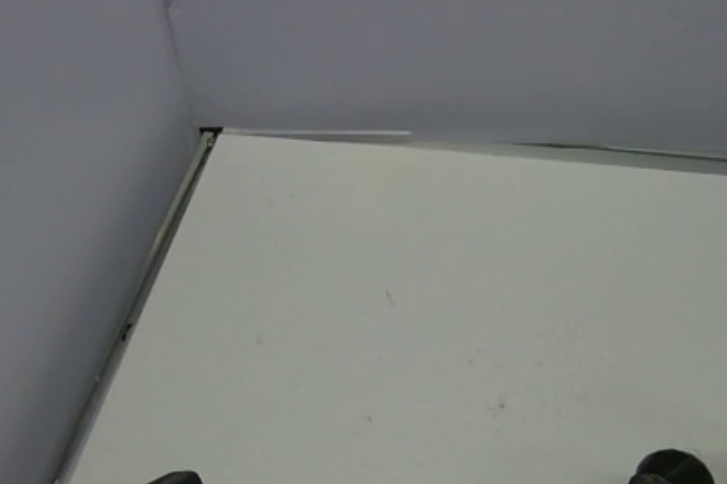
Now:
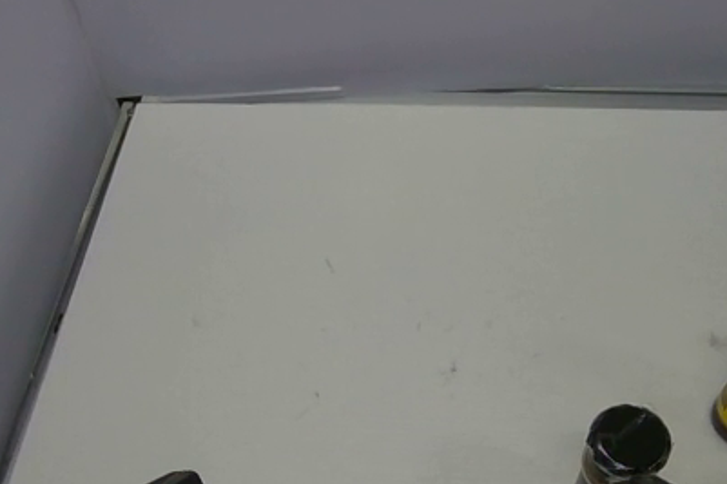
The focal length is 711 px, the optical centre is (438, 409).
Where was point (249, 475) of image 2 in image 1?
out of view
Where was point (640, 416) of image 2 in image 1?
[685, 461]
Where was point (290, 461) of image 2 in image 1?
[339, 480]
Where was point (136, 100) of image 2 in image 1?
[217, 131]
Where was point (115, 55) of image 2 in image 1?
[202, 88]
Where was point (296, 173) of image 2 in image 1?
[363, 208]
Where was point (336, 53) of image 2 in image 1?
[409, 100]
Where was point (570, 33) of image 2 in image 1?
[633, 96]
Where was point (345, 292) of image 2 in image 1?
[402, 324]
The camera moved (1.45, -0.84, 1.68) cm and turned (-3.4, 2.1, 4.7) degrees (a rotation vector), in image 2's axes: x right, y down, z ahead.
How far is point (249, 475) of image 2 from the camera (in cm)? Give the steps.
Same point in image 1: out of view, so can't triangulate
Depth ≈ 45.3 cm
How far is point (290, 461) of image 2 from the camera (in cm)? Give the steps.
Same point in image 1: (339, 480)
Lens distortion: small
Without the rotation = (339, 480) rotated by (3.4, -2.1, -4.7) degrees = (317, 447)
Disparity in x = 317 − 290 = 27 px
Pixels from centre = 317 − 438 = -121 px
Depth = (focal length × move right − pixels from centre × move ahead) / disparity = (711 × 1.45 − (-121) × 1.68) / 27 = (1030.95 − (-203.28)) / 27 = 1234.23 / 27 = 45.7 cm
